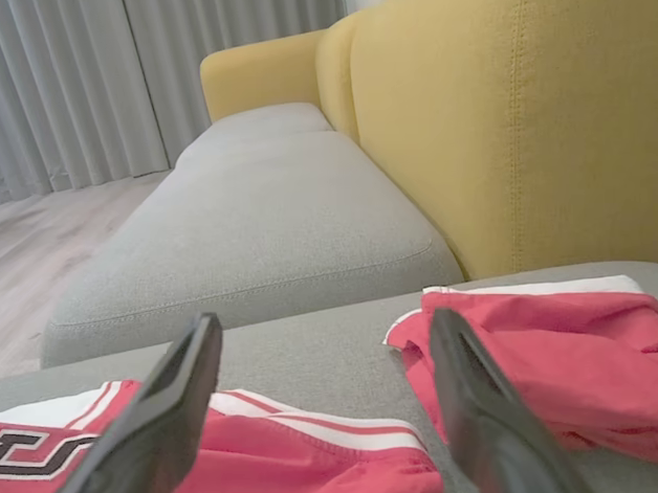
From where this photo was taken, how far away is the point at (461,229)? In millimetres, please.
roughly 679 mm
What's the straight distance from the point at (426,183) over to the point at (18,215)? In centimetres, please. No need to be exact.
roughly 313 cm
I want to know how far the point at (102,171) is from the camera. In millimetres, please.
roughly 3720 mm
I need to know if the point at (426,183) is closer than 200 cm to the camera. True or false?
true
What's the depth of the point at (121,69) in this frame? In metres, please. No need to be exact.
roughly 3.53 m
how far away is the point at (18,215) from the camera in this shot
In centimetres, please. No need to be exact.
roughly 316 cm
